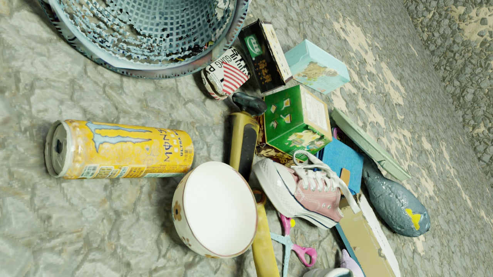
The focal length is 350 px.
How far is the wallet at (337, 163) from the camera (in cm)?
71.6
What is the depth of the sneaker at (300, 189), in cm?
55.0
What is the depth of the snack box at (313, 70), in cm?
81.0
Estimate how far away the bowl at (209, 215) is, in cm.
42.7
